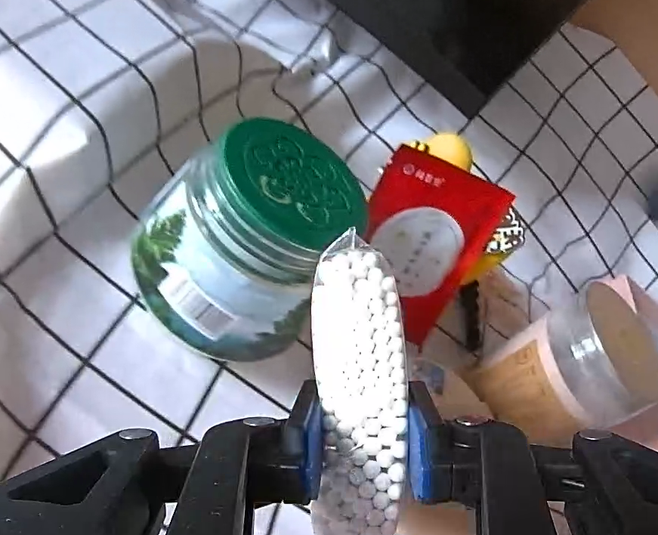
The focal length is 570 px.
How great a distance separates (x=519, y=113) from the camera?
16.20 inches

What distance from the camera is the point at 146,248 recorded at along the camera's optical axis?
20.8cm

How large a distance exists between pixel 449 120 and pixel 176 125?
0.215 meters

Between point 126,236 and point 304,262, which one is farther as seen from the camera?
point 126,236

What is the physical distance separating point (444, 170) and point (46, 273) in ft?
0.571

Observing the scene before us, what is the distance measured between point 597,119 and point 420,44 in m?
0.196

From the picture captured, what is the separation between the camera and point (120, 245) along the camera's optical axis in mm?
239

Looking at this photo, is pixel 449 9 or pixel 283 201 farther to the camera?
pixel 449 9

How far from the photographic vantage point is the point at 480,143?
40.6cm

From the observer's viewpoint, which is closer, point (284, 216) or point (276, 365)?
point (284, 216)

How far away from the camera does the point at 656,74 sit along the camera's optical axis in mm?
401

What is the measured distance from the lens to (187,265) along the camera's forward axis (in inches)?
7.65

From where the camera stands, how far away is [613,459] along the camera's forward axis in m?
0.079

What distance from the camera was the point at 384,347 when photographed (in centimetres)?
12.5

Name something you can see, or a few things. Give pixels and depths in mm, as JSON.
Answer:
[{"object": "green-lidded jar", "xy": [238, 260], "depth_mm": 188}]

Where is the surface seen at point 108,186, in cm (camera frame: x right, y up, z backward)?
(-10.3, 3.8, -24.8)

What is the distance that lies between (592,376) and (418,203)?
0.383 ft

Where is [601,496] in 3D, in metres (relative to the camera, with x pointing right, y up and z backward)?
(0.040, -0.034, -0.072)
